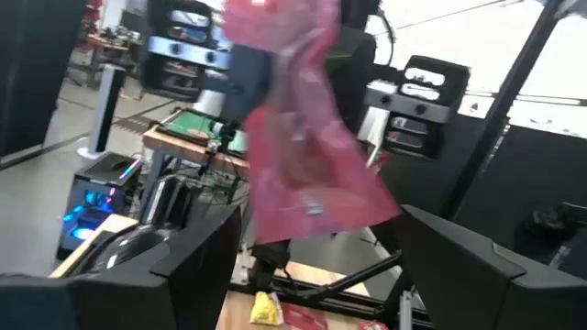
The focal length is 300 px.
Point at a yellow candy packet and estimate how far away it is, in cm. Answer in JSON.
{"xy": [266, 313], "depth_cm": 63.7}
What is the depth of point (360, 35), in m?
0.156
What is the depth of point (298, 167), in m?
0.115
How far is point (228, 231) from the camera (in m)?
0.091
